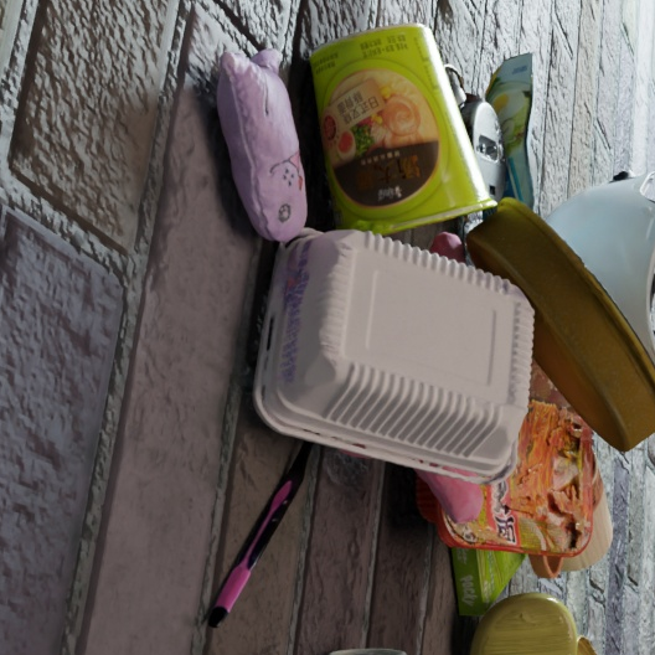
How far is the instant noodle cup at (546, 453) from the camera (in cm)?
90.6
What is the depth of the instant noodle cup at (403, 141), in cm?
73.8
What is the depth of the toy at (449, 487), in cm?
76.7
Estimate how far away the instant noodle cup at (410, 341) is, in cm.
68.6
